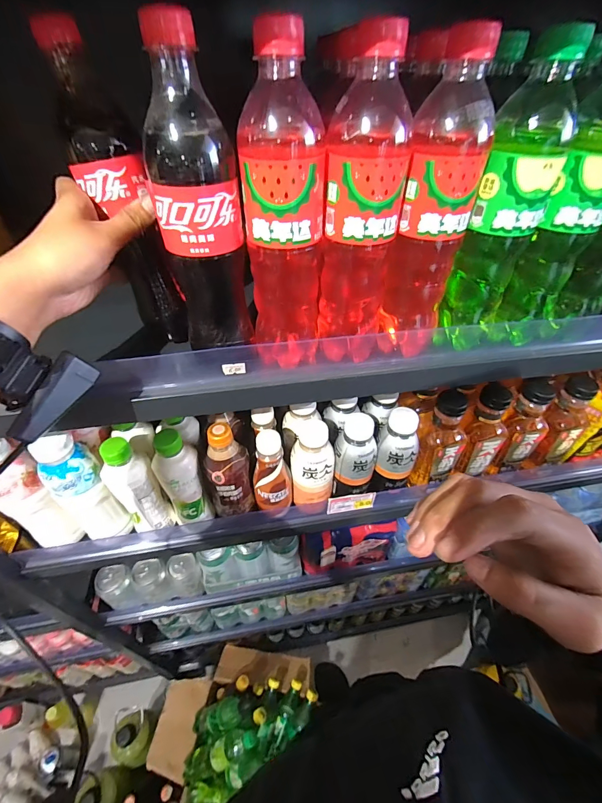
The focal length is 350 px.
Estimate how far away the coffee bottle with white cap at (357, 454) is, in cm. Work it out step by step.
Endpoints: (357, 412), (354, 494)
Actual span ~ 12.2 cm
Span in the image = sqrt((357 - 354)**2 + (494 - 412)**2) = 82 px
Depth = focal length * actual span / span in the image = 350 * 12.2 / 82 = 52.1 cm
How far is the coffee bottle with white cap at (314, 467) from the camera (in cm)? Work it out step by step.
Endpoints: (312, 419), (312, 505)
Actual span ~ 12.8 cm
Span in the image = 505 - 419 = 86 px
Depth = focal length * actual span / span in the image = 350 * 12.8 / 86 = 52.1 cm
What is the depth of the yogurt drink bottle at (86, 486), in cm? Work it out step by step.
Endpoints: (48, 435), (108, 537)
Actual span ~ 15.5 cm
Span in the image = sqrt((108 - 48)**2 + (537 - 435)**2) = 118 px
Depth = focal length * actual span / span in the image = 350 * 15.5 / 118 = 46.0 cm
